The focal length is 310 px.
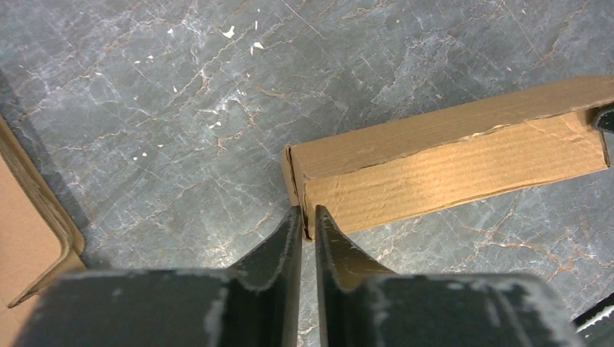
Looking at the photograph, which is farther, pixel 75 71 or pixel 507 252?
pixel 507 252

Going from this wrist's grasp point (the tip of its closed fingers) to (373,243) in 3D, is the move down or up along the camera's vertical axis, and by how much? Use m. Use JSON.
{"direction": "down", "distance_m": 0.038}

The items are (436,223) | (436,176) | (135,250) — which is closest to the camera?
(436,176)

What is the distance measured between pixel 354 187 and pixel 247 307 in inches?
4.84

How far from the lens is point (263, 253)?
9.0cm

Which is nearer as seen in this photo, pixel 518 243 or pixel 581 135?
pixel 581 135

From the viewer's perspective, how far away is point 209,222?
0.788 feet

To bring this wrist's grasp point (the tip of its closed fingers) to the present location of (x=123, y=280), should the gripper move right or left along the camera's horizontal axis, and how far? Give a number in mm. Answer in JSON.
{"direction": "left", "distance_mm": 19}

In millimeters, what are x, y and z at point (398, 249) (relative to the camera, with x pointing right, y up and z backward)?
(70, -61, -255)

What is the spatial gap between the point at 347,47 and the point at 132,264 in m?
0.242

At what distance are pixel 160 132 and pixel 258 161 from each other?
0.257ft

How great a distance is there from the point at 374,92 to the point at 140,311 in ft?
0.835

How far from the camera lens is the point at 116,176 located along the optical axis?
235 mm

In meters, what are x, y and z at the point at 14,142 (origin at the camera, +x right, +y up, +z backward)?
(-0.212, 0.023, -0.221)

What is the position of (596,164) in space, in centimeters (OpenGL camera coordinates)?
(15.8, 0.6, -17.2)

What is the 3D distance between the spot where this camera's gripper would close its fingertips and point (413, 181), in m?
0.059

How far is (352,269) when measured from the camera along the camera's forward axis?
0.252 ft

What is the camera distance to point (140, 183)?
237mm

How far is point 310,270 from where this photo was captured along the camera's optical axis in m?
0.246

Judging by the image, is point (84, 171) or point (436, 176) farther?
point (84, 171)

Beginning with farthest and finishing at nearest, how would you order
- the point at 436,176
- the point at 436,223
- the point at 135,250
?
the point at 436,223 > the point at 135,250 > the point at 436,176

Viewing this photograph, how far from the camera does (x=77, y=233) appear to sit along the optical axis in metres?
0.224

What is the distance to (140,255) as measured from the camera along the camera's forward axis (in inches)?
9.17

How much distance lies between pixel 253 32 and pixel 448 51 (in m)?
0.169

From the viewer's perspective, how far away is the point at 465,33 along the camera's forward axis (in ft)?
0.904

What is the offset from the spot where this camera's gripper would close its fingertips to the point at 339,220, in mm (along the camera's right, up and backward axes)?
(16, -6, -17)

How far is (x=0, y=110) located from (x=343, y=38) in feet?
0.878
